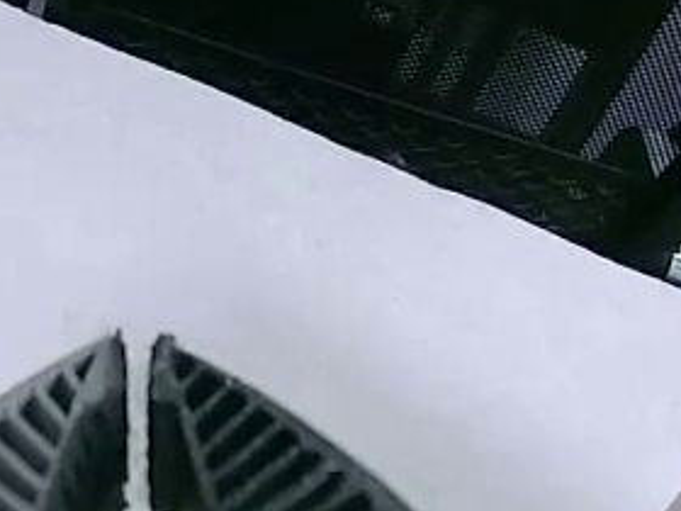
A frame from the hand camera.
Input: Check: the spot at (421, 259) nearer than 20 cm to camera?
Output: no
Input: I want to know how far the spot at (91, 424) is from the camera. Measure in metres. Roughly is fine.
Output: 0.12 m
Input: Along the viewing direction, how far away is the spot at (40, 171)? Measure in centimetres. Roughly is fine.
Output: 33 cm
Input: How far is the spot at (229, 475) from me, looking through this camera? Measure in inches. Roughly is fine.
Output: 4 in
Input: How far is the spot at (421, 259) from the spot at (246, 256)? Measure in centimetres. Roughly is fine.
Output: 7 cm
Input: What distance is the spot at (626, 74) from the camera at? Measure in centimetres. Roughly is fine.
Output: 65 cm
